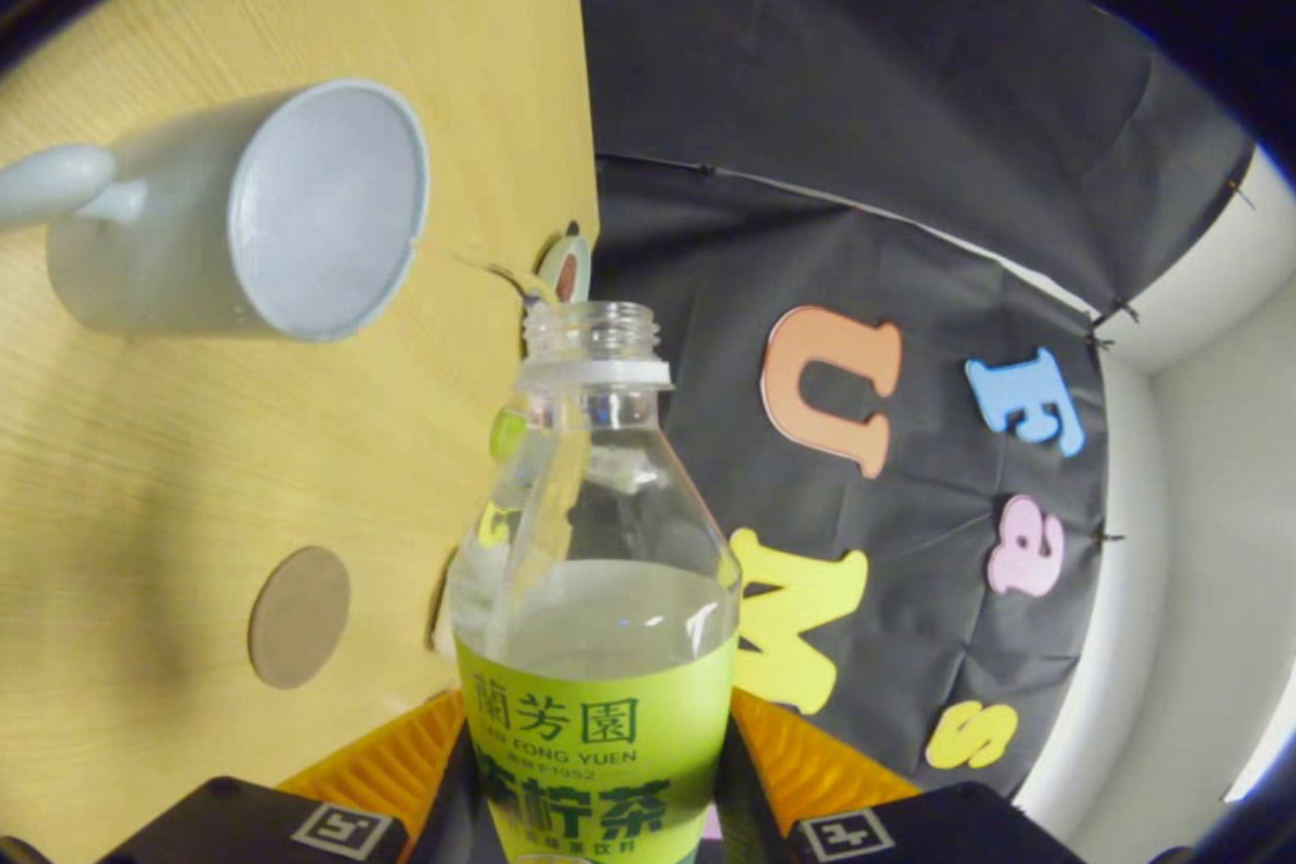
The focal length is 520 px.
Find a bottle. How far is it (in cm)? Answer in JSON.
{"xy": [596, 589], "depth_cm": 8.8}
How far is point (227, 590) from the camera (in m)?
0.232
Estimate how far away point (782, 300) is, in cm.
83.4
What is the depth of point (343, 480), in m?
0.350
